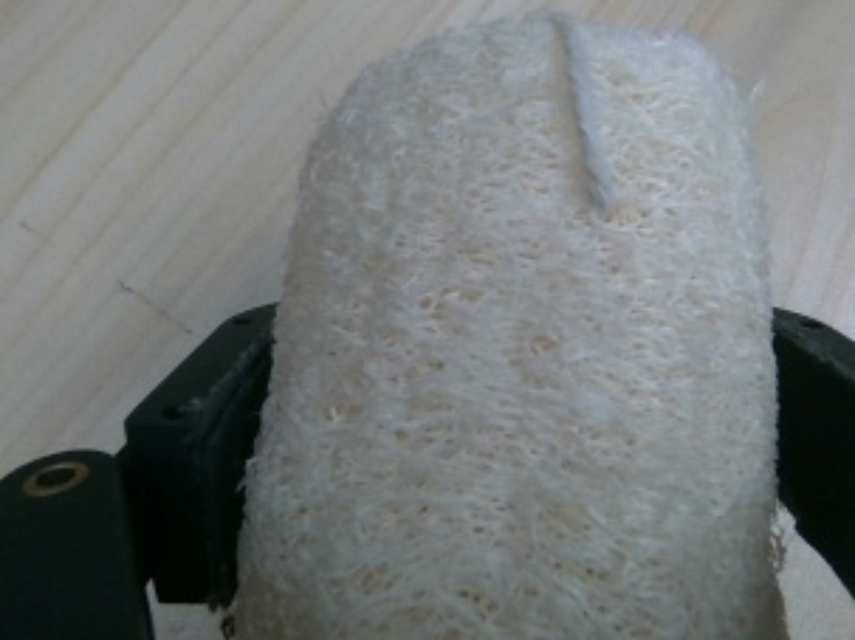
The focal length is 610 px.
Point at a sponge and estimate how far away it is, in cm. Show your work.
Pixel: (529, 246)
Edges: (275, 325), (768, 325)
Apparent size = 768 - 275 = 493 px
True size ≈ 5.3 cm
Distance = focal length · true size / apparent size = 610 · 5.3 / 493 = 6.6 cm
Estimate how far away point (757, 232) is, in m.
0.07
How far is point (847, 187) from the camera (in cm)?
12.8
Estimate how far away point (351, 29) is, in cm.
14.1
